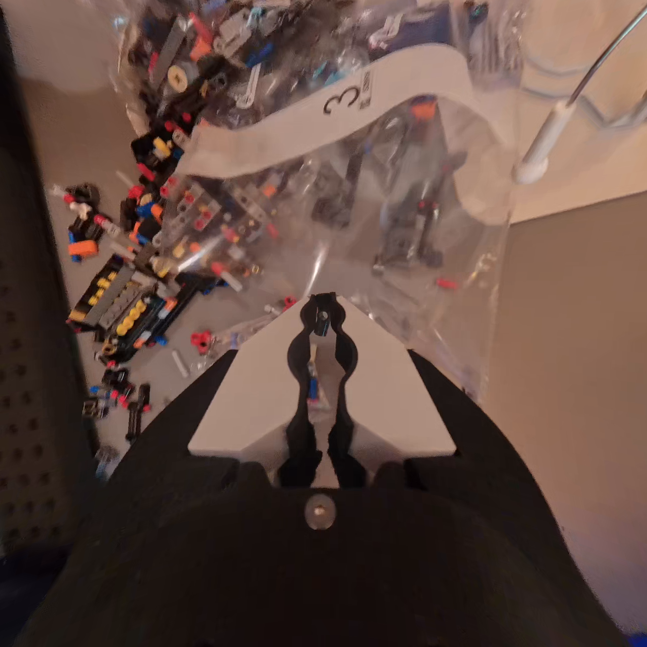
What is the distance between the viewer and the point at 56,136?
0.780ft

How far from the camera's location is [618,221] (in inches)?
7.09

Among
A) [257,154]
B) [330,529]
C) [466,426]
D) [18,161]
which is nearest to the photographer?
[330,529]

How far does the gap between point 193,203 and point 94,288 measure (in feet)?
0.335

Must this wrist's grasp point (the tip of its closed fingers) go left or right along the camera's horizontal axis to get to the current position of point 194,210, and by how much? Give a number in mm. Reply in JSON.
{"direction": "left", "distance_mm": 89}

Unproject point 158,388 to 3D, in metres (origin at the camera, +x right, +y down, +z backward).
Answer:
(-0.138, 0.054, -0.228)

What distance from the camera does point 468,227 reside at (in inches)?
7.55

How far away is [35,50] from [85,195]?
0.479 ft

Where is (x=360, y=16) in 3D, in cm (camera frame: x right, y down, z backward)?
(2.7, -22.2, -19.7)

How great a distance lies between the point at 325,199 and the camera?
0.624ft

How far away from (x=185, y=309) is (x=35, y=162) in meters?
0.189

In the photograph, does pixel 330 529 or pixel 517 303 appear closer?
pixel 330 529

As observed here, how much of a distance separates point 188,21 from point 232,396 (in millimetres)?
252

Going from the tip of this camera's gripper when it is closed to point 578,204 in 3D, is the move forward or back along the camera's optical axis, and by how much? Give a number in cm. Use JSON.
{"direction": "forward", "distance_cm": 2.8}

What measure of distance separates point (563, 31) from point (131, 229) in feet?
1.093

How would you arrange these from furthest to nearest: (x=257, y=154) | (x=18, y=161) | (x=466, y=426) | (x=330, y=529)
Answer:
(x=18, y=161), (x=257, y=154), (x=466, y=426), (x=330, y=529)

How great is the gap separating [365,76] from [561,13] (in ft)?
0.499

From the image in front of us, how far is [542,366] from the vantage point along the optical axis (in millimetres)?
188

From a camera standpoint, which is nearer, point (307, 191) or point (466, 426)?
point (466, 426)

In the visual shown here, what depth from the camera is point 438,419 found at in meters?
0.071

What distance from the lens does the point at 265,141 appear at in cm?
17.1

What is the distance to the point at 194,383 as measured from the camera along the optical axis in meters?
0.080

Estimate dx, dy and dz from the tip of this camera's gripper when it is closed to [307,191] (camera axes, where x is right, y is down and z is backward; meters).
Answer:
(-0.012, -0.076, -0.035)

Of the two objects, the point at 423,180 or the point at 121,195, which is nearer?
the point at 423,180

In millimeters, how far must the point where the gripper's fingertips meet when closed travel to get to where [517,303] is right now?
140

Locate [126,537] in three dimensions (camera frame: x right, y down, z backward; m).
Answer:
(-0.035, 0.038, -0.049)

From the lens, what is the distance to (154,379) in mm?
228
